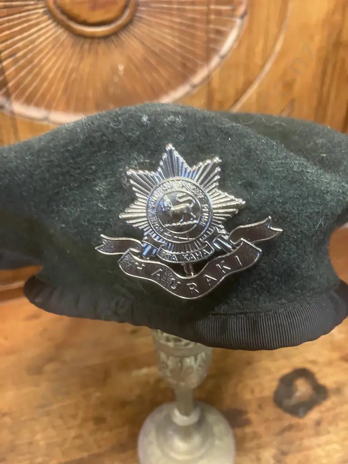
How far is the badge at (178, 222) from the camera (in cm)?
11.0
